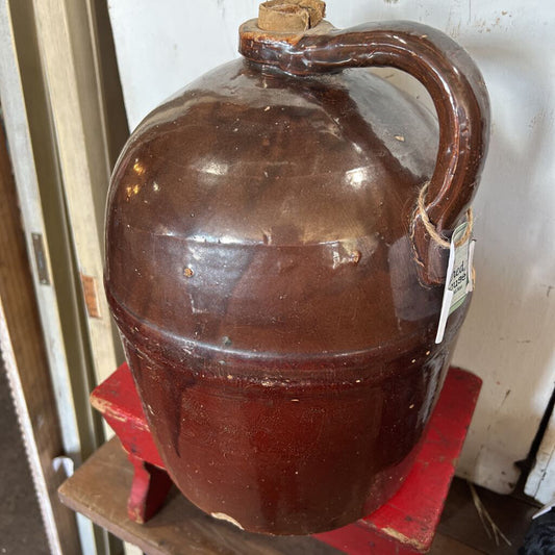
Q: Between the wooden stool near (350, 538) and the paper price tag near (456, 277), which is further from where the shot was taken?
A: The wooden stool.
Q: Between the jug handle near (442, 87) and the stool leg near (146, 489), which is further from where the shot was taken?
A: The stool leg.
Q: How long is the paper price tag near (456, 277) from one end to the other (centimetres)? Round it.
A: 8 centimetres.
